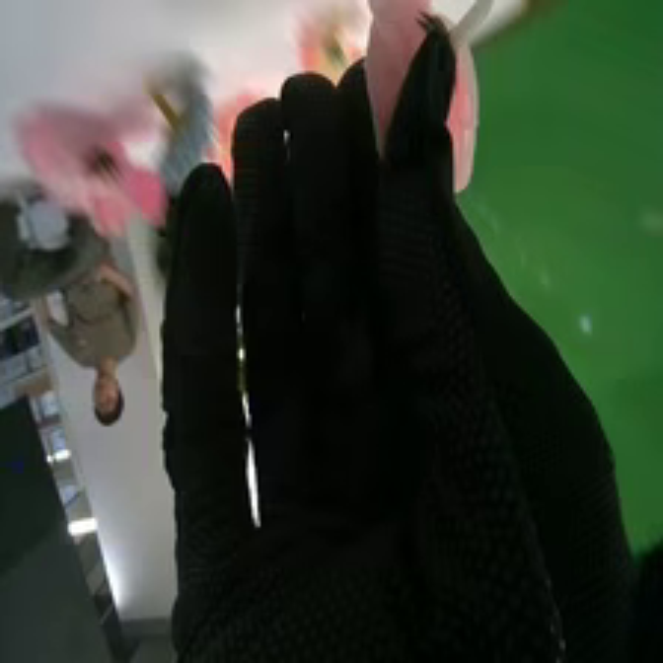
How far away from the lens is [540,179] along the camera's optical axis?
3.703 ft

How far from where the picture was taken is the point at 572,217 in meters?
1.127

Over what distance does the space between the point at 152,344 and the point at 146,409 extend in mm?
316

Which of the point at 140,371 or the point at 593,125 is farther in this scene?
the point at 140,371

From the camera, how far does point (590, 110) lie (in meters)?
1.063

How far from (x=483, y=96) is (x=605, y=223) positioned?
470 millimetres

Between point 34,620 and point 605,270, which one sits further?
point 605,270

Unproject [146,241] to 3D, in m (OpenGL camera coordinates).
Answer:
(-1.507, 0.396, -2.663)

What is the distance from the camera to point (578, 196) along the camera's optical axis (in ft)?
3.653

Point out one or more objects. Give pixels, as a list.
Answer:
- pink petal (389,51)

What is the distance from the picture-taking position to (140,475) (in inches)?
110.09

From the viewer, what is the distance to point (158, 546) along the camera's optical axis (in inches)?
112.60

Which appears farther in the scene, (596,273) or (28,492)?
(596,273)

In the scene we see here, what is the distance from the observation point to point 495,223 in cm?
118.0

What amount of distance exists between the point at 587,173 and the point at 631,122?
13.4cm

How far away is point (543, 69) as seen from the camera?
1073 mm

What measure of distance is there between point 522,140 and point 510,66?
0.142 m

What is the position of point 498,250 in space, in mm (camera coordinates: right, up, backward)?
(586, 159, -1191)
